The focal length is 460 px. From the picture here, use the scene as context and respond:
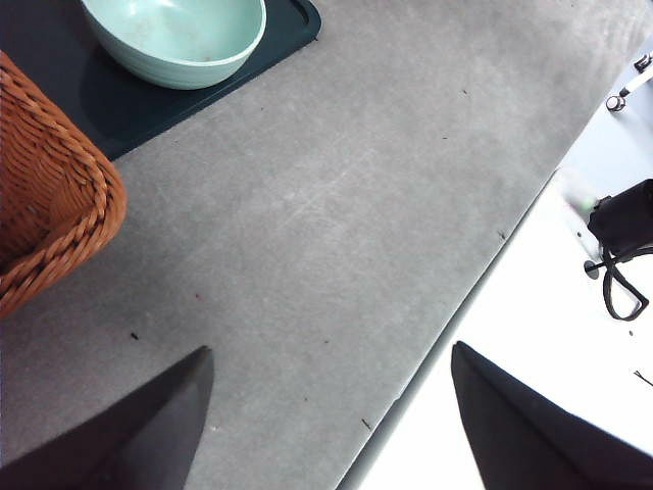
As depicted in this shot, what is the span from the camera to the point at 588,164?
52.5cm

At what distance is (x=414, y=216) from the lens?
0.395 meters

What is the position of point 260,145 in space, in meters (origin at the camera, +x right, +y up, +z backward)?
(-0.057, 0.078, -0.359)

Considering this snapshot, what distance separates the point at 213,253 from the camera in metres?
0.311

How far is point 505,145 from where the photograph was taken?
0.480m

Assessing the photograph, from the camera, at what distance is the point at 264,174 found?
35.0 cm

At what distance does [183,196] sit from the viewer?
0.318m

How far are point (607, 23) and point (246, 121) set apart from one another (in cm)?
60.6

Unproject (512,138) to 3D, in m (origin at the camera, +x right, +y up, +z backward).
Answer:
(0.188, 0.113, -0.489)

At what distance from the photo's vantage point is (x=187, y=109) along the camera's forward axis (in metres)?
0.339

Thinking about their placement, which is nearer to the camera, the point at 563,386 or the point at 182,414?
the point at 182,414

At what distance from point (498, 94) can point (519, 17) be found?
0.152m

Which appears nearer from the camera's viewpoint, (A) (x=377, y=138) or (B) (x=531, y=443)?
(B) (x=531, y=443)

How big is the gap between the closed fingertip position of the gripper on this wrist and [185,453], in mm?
43

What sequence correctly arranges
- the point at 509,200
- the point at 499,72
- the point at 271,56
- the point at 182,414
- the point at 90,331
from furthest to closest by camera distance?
1. the point at 499,72
2. the point at 509,200
3. the point at 271,56
4. the point at 90,331
5. the point at 182,414

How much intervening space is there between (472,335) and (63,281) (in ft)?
0.961

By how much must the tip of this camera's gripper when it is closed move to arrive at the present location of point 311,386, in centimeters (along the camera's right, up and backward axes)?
(-1.6, -6.3, -18.3)

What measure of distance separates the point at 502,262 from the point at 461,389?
12.90 inches

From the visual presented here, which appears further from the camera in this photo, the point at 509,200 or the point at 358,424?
the point at 509,200

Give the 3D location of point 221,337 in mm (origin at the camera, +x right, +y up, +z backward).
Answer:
(-71, -58, -294)

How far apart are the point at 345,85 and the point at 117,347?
11.28 inches

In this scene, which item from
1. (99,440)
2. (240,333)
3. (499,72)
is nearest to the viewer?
(99,440)

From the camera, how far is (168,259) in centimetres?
29.8

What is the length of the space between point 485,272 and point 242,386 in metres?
0.233

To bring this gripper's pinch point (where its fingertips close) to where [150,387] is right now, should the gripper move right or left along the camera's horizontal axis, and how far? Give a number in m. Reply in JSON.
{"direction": "left", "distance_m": 0.039}

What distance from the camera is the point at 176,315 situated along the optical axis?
11.32 inches

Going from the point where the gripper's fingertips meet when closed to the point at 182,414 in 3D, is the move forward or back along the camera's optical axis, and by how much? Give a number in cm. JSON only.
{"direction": "back", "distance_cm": 2.2}
